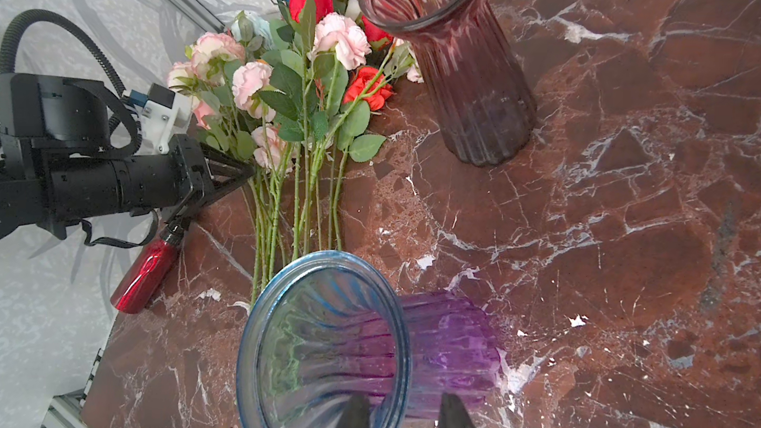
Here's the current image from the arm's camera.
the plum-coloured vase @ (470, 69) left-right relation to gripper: right
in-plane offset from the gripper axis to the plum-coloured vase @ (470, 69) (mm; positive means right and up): 58, 53
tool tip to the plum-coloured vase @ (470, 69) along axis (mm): 227
